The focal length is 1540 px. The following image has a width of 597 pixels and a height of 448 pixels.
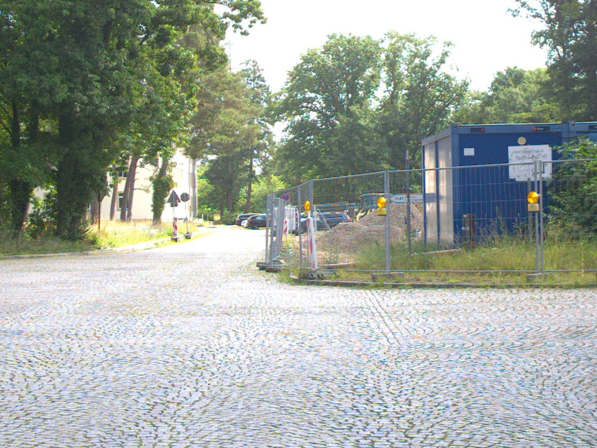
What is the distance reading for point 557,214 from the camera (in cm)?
2594

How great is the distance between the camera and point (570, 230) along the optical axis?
29.7 m

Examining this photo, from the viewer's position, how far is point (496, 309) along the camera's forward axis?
21.8 metres

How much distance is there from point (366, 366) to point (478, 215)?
663 inches

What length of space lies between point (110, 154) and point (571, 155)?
36.2m

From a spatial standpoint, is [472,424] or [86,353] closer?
[472,424]

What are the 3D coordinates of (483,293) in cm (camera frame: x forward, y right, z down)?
(2460, 294, 110)

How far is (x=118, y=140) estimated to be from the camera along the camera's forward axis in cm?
6473

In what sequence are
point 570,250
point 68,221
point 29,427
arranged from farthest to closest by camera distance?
point 68,221, point 570,250, point 29,427

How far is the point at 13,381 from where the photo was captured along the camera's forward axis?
44.1 feet

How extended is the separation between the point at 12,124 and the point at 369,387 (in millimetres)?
58770

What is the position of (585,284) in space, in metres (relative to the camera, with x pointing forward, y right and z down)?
(24.87, 4.59, 0.96)

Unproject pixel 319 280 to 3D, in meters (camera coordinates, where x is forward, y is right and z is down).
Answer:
(30.79, 0.42, 1.12)

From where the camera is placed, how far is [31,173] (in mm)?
62339

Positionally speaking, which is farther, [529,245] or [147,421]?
[529,245]

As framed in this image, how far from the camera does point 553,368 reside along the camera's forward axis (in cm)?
1486

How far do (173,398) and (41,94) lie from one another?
4847cm

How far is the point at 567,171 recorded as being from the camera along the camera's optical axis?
1263 inches

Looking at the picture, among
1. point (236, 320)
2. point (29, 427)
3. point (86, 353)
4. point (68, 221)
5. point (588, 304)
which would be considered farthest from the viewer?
point (68, 221)

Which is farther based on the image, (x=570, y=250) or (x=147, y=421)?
(x=570, y=250)

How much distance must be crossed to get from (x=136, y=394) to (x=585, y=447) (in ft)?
13.2

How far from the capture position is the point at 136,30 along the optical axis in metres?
60.2

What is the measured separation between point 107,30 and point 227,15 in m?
6.45
